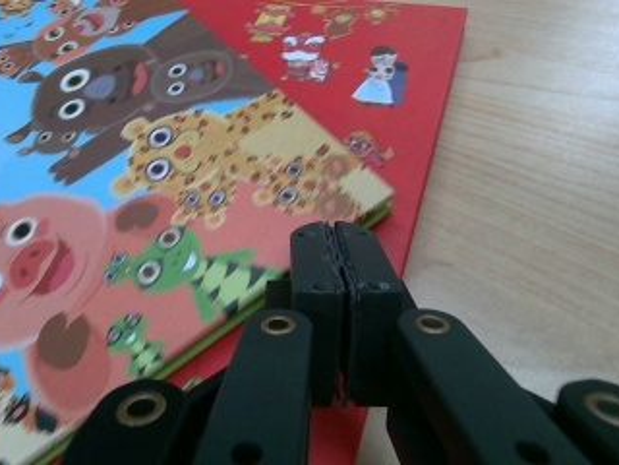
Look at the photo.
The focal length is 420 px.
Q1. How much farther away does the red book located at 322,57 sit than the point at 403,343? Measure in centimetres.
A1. 9.6cm

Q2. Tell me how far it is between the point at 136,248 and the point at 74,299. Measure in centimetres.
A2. 2.1cm

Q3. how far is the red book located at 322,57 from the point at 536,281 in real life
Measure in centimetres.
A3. 10.9cm

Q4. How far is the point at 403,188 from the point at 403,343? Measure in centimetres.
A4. 7.2cm

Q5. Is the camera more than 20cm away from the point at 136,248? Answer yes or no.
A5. no

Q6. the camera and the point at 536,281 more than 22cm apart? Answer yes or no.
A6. no

